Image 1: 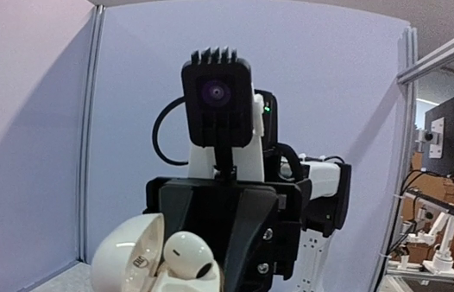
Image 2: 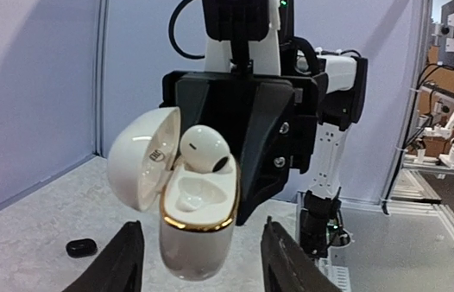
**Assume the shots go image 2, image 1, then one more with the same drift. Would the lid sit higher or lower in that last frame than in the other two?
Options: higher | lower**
lower

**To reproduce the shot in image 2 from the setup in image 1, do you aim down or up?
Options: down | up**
down

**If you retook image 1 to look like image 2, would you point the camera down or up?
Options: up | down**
down

